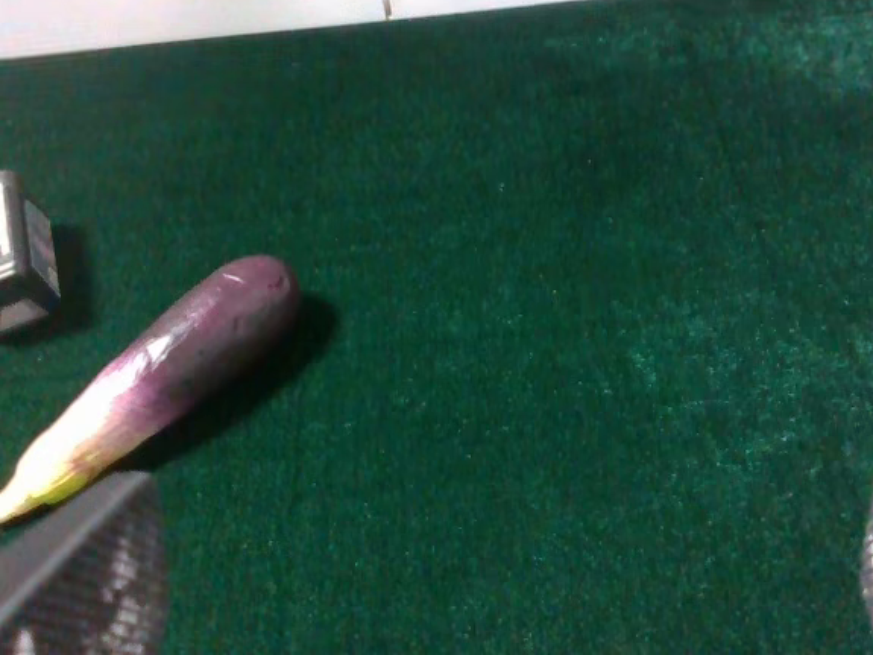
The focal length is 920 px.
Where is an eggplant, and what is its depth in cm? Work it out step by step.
Position in the image: (223, 324)
Opposite edges: (116, 358), (167, 424)
Apparent span = √((167 − 116)² + (424 − 358)²) = 83 px
Real span ≈ 3.8 cm
Depth = focal length × real span / apparent span = 920 × 3.8 / 83 = 42.1 cm
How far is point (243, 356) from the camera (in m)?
0.45
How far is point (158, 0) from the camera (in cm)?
65.1
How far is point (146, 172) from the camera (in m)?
0.57
